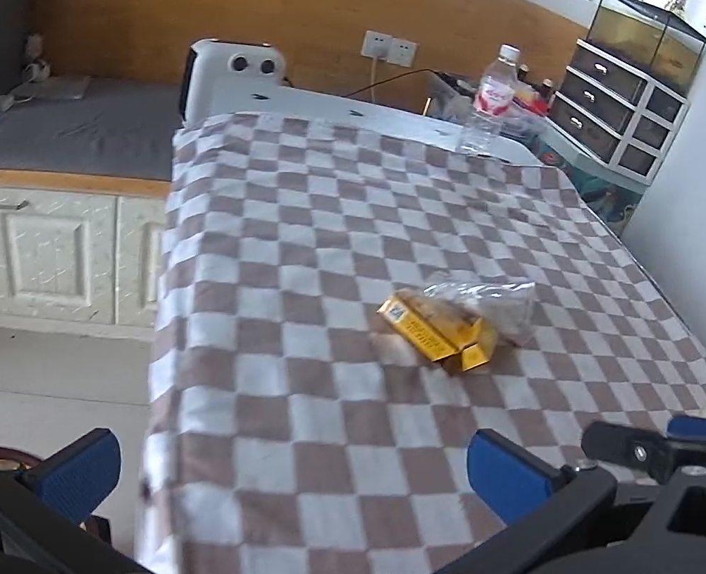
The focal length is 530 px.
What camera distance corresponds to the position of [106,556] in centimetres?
6.2

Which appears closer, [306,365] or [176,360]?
[176,360]

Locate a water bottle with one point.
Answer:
[489, 101]

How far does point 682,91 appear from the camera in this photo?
1193 millimetres

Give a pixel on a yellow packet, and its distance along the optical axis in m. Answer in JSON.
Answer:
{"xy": [437, 335], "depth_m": 0.429}

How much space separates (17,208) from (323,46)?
98.9 centimetres

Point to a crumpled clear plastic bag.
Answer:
[489,302]

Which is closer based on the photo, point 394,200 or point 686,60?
point 394,200

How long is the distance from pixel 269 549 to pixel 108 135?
3.508 feet

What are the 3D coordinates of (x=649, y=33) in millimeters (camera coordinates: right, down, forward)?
(815, -680, 1131)

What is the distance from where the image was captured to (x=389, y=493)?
1.056 ft

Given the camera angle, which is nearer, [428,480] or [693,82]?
[428,480]

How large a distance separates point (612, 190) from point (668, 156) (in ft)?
0.70

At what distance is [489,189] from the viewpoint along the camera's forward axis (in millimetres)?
806

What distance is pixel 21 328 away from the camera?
1.19m

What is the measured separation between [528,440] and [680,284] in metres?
1.13

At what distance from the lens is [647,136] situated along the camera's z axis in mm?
1250

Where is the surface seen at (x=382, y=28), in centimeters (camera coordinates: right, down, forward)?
(10.9, -79.4, 148.3)

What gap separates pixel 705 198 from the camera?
1169 millimetres

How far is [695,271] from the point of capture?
118.8 cm
